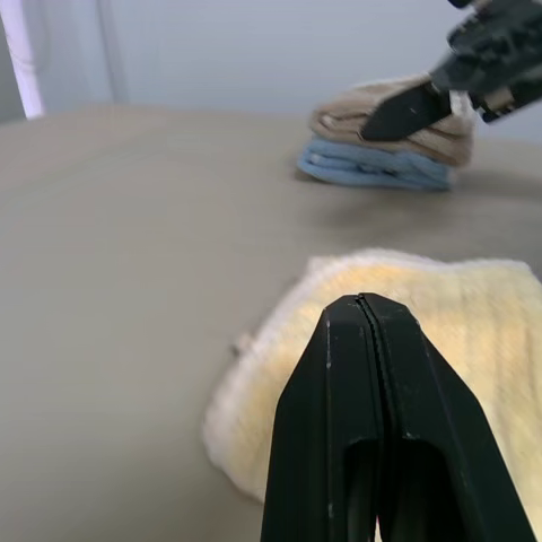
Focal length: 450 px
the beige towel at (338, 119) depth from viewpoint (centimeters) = 39.9
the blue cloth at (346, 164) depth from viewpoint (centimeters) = 41.2
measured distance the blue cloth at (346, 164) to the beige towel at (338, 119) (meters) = 0.041
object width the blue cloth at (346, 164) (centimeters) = 3.5
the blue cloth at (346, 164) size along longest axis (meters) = 0.138
